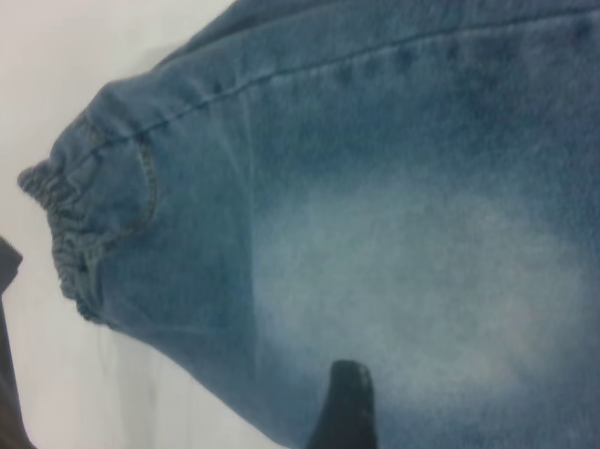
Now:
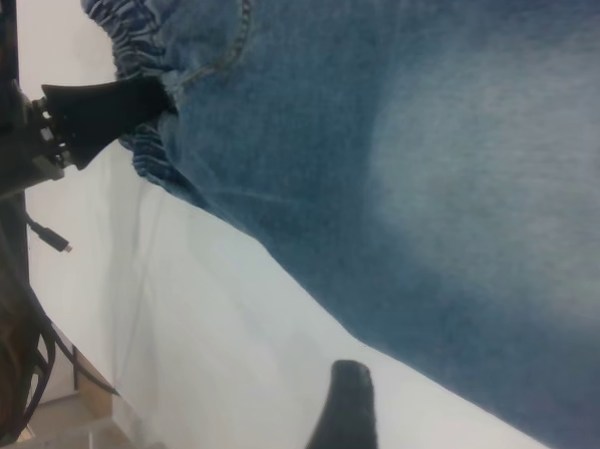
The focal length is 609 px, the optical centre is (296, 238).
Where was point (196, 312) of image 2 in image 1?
[164, 434]
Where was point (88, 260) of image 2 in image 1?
[66, 396]
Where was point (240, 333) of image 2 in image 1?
out of view
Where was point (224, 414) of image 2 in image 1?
out of view
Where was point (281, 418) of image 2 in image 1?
out of view
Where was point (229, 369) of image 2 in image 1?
out of view
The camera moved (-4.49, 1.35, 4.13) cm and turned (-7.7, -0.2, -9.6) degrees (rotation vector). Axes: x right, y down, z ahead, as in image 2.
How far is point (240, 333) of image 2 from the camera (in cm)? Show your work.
Same point in image 1: out of view, so can't triangulate
Depth: about 40.5 cm
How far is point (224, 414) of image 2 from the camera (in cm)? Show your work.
Same point in image 1: out of view, so can't triangulate
Depth: about 43.3 cm
